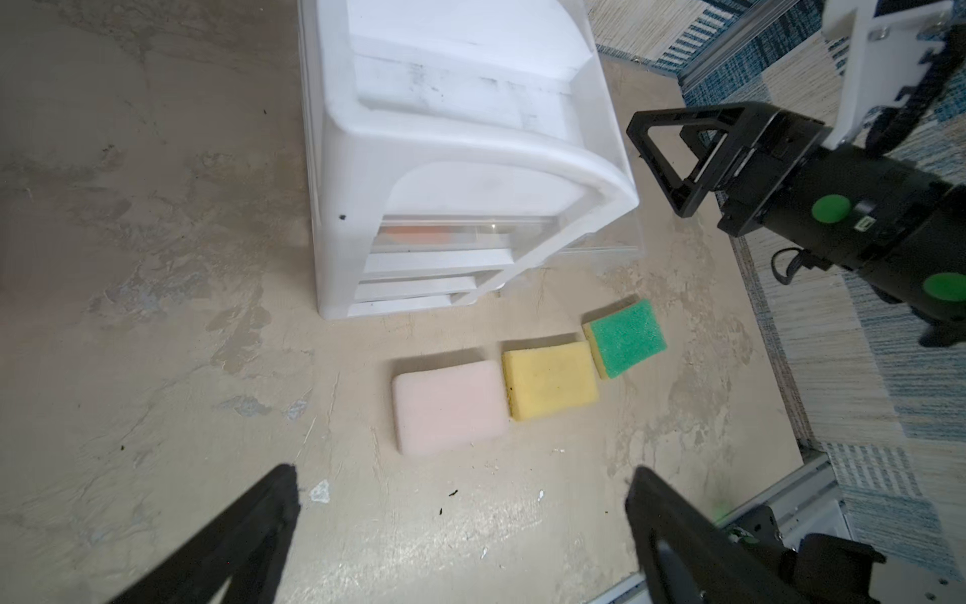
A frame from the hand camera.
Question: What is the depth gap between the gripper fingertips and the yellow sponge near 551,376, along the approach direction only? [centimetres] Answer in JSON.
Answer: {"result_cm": 24.2}

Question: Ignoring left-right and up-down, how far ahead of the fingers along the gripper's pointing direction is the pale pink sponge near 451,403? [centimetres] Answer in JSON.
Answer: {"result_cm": 20.2}

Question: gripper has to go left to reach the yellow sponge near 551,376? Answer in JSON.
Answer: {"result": false}

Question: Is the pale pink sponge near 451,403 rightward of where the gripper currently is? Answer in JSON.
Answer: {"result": false}

